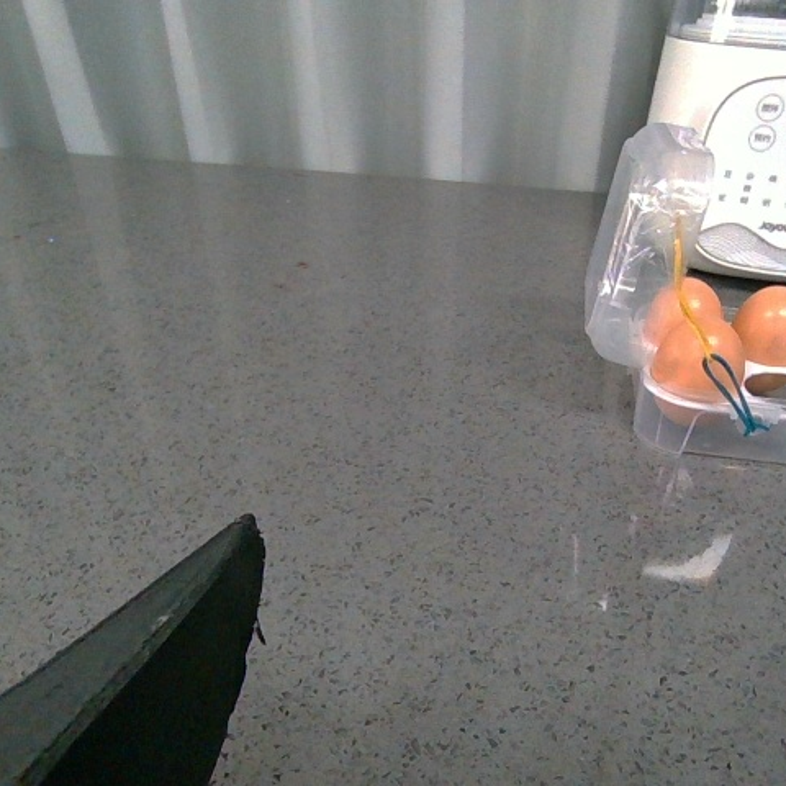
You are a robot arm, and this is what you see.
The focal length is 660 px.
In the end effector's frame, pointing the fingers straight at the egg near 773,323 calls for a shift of 15.1 centimetres right and 6.5 centimetres down.
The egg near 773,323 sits 34.0 centimetres from the camera.
